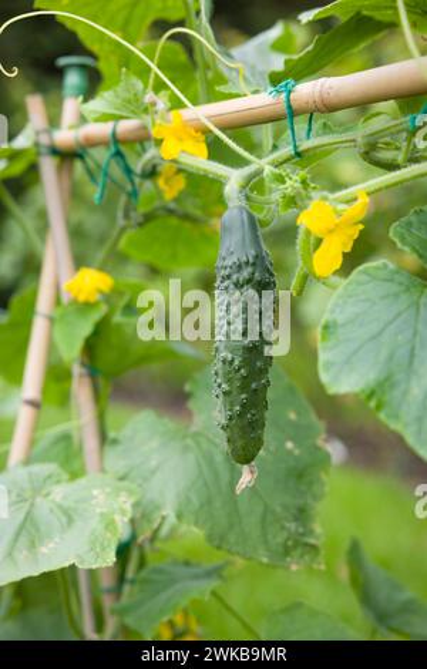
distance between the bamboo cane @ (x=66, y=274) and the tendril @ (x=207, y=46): 22.9 cm
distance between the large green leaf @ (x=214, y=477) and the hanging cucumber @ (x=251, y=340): 19.0 cm
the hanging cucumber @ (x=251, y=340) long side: 13.1 cm
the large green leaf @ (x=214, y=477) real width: 12.9 cm
